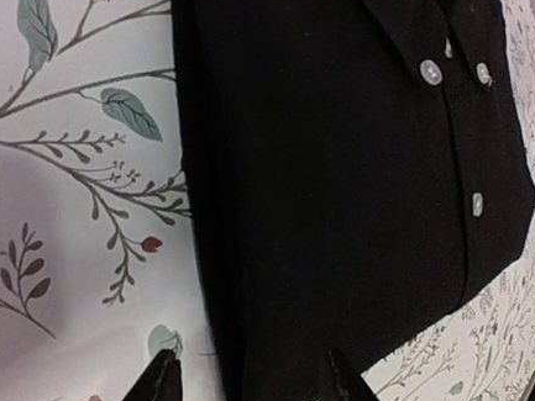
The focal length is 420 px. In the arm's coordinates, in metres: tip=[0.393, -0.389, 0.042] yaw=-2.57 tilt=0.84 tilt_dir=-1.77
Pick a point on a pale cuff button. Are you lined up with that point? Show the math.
Pale cuff button: at (482, 70)
Spot straight below the gripper: (174, 328)
Gap right in the image ~ 0.165 m
Gap up in the image ~ 0.111 m
Image right, in the arm's axes = (cos(yaw), sin(yaw)) = (cos(-2.57), sin(-2.57)) = (-0.841, -0.541)
Image up, in the arm's axes = (-sin(yaw), cos(yaw)) = (0.541, -0.841)
Move = gap right * image right + gap up * image up = 0.165 * (-0.841, -0.541) + 0.111 * (0.541, -0.841) = (-0.079, -0.183) m
New position = tip + move = (0.393, -0.389) + (-0.079, -0.183) = (0.314, -0.572) m
Length of the move = sqrt((-0.079)**2 + (-0.183)**2) = 0.199 m
Lined up (within 0.02 m)? 0.199 >= 0.02, so no
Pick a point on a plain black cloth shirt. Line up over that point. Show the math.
Plain black cloth shirt: at (361, 188)
Spot straight below the gripper: (174, 328)
Gap right in the image ~ 0.067 m
Gap up in the image ~ 0.046 m
Image right, in the arm's axes = (cos(yaw), sin(yaw)) = (cos(-2.57), sin(-2.57)) = (-0.841, -0.541)
Image up, in the arm's axes = (-sin(yaw), cos(yaw)) = (0.541, -0.841)
Move = gap right * image right + gap up * image up = 0.067 * (-0.841, -0.541) + 0.046 * (0.541, -0.841) = (-0.031, -0.075) m
New position = tip + move = (0.393, -0.389) + (-0.031, -0.075) = (0.362, -0.464) m
Length of the move = sqrt((-0.031)**2 + (-0.075)**2) = 0.081 m
Lined up to begin with (within 0.02 m)? 0.081 >= 0.02, so no
